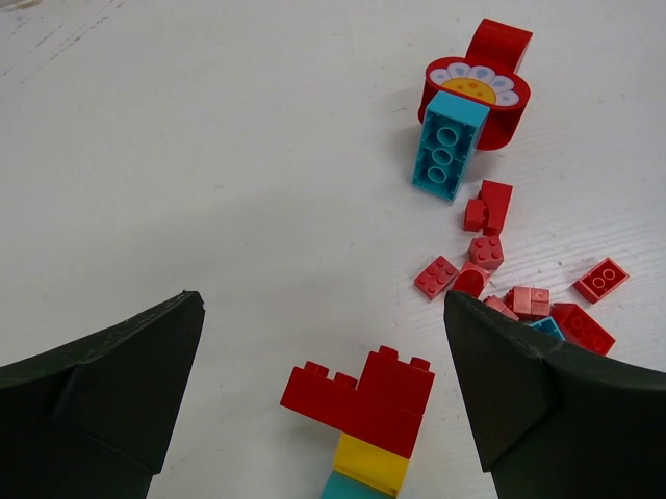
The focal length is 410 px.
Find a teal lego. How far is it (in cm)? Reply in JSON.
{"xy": [454, 122], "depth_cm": 23.0}
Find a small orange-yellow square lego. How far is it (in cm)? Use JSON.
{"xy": [366, 463], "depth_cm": 17.7}
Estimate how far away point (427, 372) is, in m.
0.183
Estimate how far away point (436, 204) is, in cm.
27.7
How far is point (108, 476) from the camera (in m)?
0.091
